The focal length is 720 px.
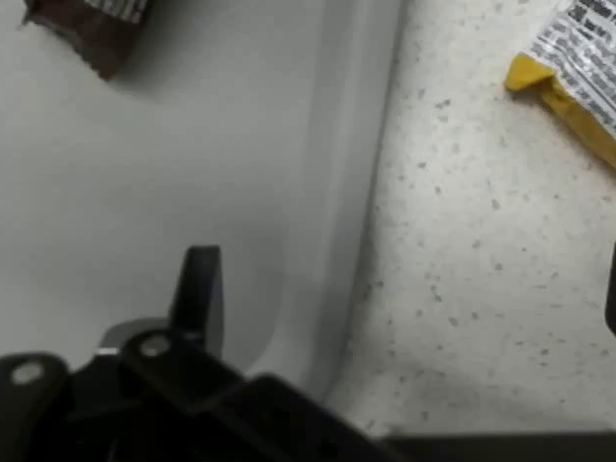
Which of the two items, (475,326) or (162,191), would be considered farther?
(475,326)

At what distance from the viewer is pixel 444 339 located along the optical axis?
0.783 ft

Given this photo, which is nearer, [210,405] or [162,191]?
[210,405]

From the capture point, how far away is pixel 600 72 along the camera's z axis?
0.182 meters

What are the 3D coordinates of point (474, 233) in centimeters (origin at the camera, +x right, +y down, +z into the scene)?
(5.1, 0.1, 22.4)

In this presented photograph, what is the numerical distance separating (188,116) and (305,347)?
7.9 centimetres

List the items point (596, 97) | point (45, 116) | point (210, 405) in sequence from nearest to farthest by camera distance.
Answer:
point (210, 405), point (596, 97), point (45, 116)

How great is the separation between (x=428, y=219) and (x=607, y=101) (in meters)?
0.062

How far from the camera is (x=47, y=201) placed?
8.49 inches

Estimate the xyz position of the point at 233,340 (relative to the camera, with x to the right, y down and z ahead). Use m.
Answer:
(-0.024, 0.035, 0.235)

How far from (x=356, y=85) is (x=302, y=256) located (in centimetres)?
5.7

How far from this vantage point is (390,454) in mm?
83

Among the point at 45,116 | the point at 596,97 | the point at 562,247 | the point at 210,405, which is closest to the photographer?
the point at 210,405

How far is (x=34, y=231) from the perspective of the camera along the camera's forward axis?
219 mm

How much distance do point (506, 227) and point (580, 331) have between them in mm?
45

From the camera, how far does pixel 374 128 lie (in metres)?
0.193

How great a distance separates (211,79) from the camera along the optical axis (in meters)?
0.201

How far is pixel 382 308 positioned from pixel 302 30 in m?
0.092

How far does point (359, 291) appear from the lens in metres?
0.232

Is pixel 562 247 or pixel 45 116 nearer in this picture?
pixel 45 116

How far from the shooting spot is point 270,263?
0.224 metres

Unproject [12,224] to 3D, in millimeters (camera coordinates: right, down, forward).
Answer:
(-91, -2, 218)
